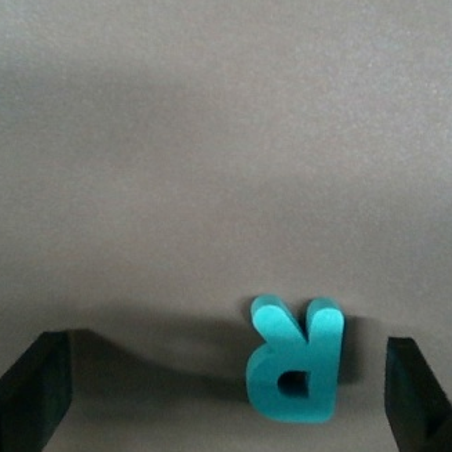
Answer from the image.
1. Is the teal letter further left than the gripper is?
No
2. What distance separates the teal letter from the camera (m)? Just the number.
0.147
